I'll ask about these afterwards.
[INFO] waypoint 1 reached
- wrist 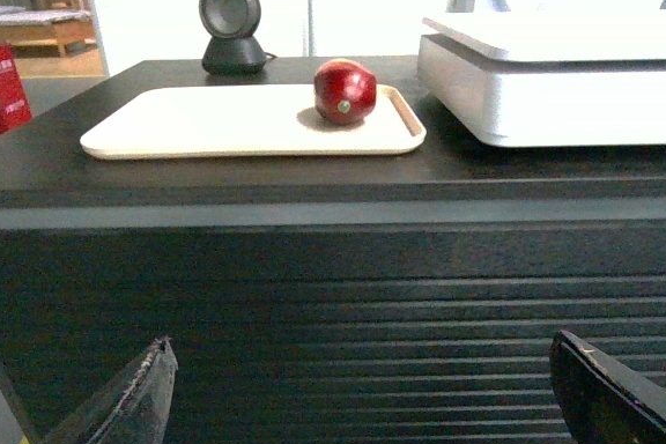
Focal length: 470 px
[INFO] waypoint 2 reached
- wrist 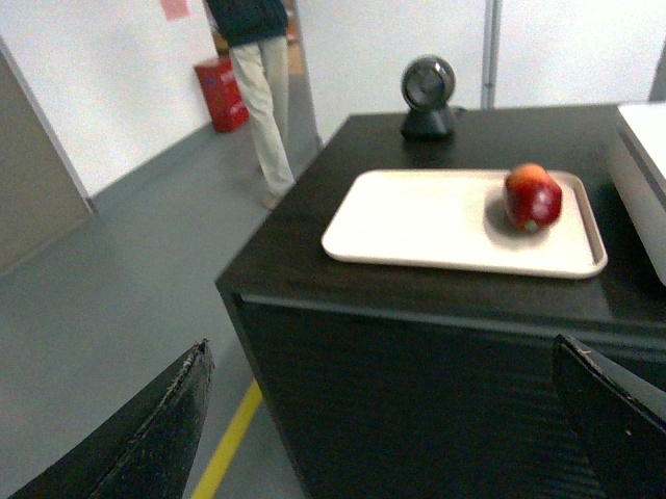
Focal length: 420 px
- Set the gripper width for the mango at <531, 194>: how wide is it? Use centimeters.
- about 6.2 centimeters
